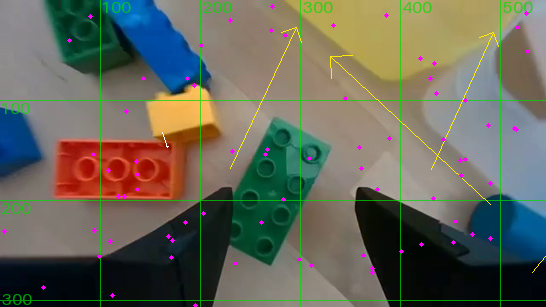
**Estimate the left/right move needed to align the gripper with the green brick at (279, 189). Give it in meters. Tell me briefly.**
0.007 m to the left or so.

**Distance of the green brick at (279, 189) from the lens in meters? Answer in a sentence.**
The camera is 0.132 m from the green brick at (279, 189).

